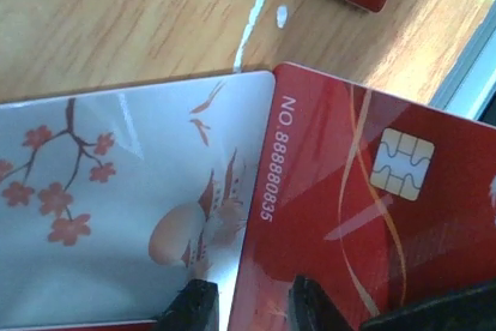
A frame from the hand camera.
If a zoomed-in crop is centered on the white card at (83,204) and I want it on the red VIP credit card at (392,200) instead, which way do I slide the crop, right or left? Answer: Right.
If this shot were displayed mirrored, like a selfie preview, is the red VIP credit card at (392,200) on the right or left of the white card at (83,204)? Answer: Left.
